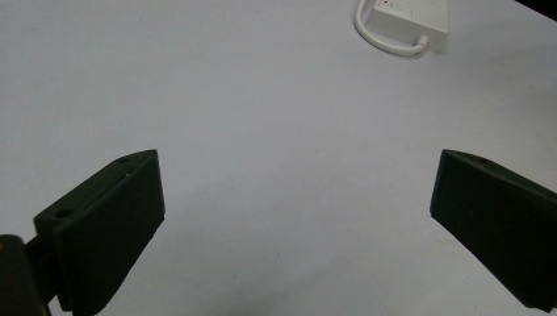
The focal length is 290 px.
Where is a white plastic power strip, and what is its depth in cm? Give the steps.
Location: (410, 21)
Opposite edges: (356, 27), (447, 27)
Size in the image = 447 - 356 = 91 px
Real size ≈ 9.6 cm
Depth = focal length × real size / size in the image = 290 × 9.6 / 91 = 30.6 cm
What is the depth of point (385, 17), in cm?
30.8
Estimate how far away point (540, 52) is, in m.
0.365
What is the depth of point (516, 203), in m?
0.066
